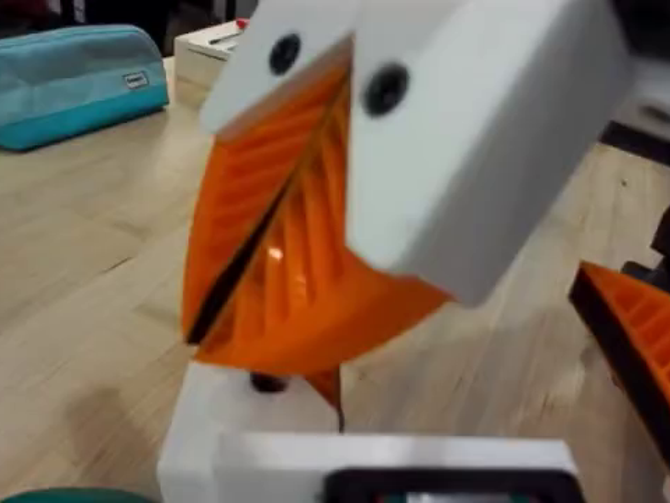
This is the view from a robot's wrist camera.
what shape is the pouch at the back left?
it's a long, roughly rectangular shape with rounded top corners.

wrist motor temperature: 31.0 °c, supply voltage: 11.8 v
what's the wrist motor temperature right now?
31.0 °c

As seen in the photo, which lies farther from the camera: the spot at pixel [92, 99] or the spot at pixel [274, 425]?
spot at pixel [92, 99]

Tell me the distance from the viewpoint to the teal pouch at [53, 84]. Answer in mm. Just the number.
515

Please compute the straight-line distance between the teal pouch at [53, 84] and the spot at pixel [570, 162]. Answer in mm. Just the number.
544

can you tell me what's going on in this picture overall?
a white gripper with ribbed orange fingers is close to the camera, over a light wooden table. a zip-up pouch and a pale box sit further back on the table. there's another piece of orange and black at the right edge, and some of the view is blurry.

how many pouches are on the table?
there's just one pouch.

